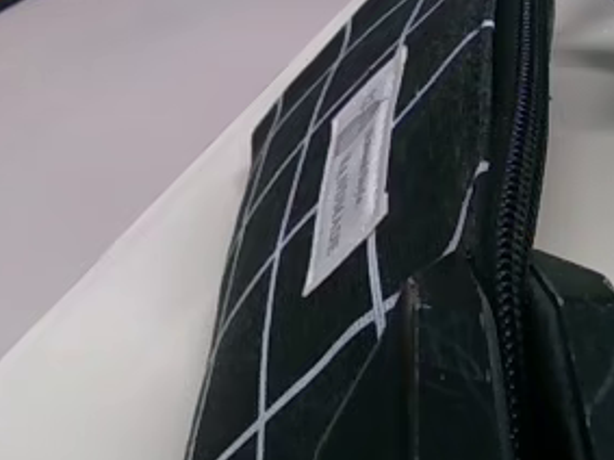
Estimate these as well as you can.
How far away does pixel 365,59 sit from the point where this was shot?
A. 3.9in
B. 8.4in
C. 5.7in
B
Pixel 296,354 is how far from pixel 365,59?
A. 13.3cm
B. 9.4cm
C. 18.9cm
B
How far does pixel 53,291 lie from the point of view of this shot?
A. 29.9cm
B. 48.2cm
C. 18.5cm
A
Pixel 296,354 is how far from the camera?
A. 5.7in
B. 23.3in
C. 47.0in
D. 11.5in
A
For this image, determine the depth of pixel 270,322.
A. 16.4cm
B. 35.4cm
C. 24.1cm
A
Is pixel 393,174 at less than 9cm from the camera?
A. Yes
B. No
B
